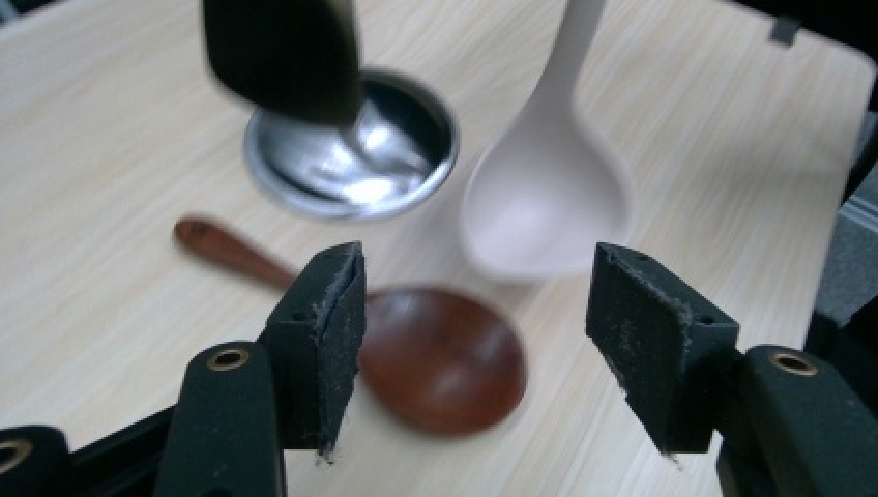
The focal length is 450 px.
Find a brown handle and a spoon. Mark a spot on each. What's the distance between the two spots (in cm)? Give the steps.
Brown handle: pixel (212, 243), depth ≈ 25.2 cm
Spoon: pixel (444, 369), depth ≈ 22.7 cm
Difference across the image ≈ 14.5 cm
Depth difference = 25.2 − 22.7 = 2.5 cm
Distance = √(difference across the image² + depth difference²) = √(14.5² + 2.5²) = 14.7 cm
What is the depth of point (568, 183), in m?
0.263
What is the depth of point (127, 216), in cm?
27.1
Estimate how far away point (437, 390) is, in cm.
22.2
